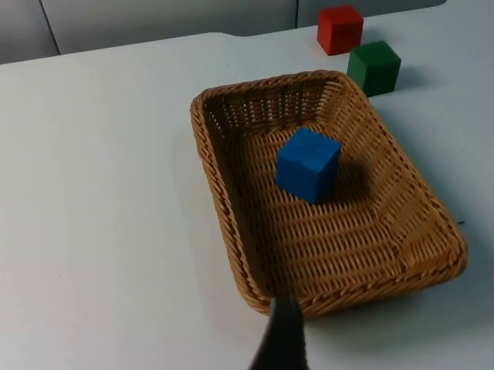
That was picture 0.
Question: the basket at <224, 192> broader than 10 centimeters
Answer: Yes

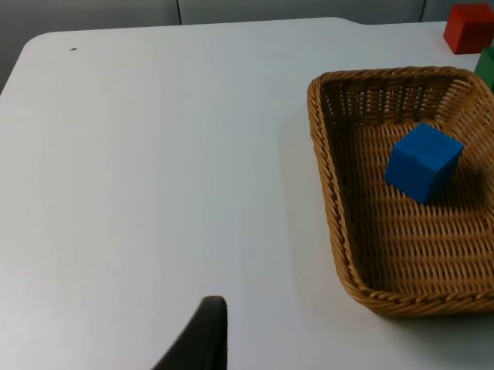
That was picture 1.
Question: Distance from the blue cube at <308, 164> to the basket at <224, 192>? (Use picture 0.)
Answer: 9.0 centimeters

